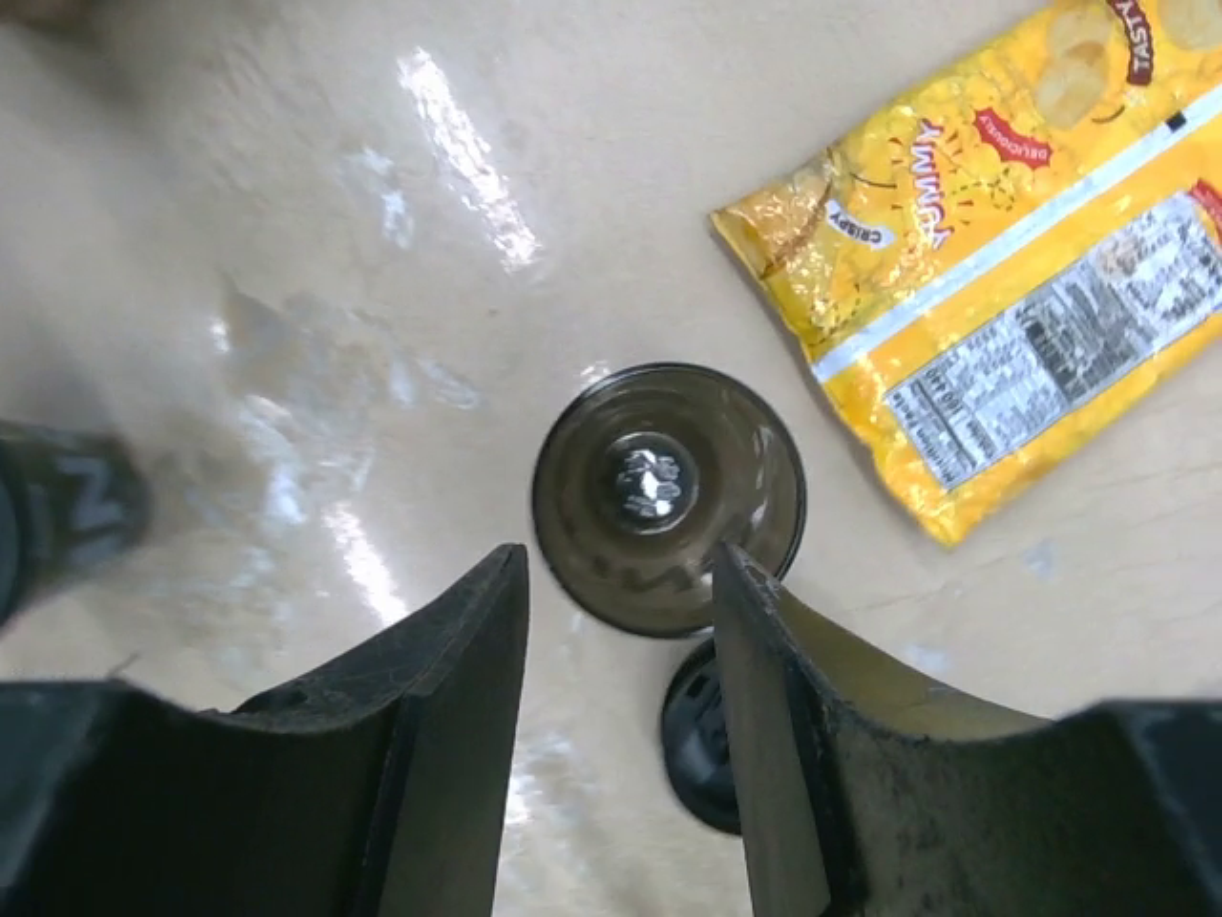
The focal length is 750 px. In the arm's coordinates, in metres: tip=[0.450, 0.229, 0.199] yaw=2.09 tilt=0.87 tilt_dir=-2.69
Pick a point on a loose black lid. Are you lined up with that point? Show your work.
Loose black lid: pixel (703, 736)
Spot straight below the gripper: (592, 508)
Offset right in the image ≈ 0.048 m
Offset up in the image ≈ -0.098 m
Image right, in the arm's axes = (cos(yaw), sin(yaw)) = (cos(2.09), sin(2.09)) = (-0.496, 0.868)
Image up, in the arm's axes = (-sin(yaw), cos(yaw)) = (-0.868, -0.496)
Move = offset right × image right + offset up × image up = 0.048 × (-0.496, 0.868) + (-0.098) × (-0.868, -0.496) = (0.061, 0.090) m
New position = tip + move = (0.450, 0.229) + (0.061, 0.090) = (0.511, 0.319) m
Length of the move = √(0.061² + 0.090²) = 0.109 m
Lined up (within 0.02 m)? 0.109 ≥ 0.02, so no
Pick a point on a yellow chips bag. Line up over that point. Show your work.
Yellow chips bag: pixel (1012, 268)
Spot straight below the gripper: (592, 508)
Offset right in the image ≈ 0.174 m
Offset up in the image ≈ 0.100 m
Image right, in the arm's axes = (cos(yaw), sin(yaw)) = (cos(2.09), sin(2.09)) = (-0.496, 0.868)
Image up, in the arm's axes = (-sin(yaw), cos(yaw)) = (-0.868, -0.496)
Move = offset right × image right + offset up × image up = 0.174 × (-0.496, 0.868) + 0.100 × (-0.868, -0.496) = (-0.173, 0.101) m
New position = tip + move = (0.450, 0.229) + (-0.173, 0.101) = (0.277, 0.330) m
Length of the move = √((-0.173)² + 0.101²) = 0.200 m
Lined up before the move (within 0.02 m)? 0.200 ≥ 0.02, so no
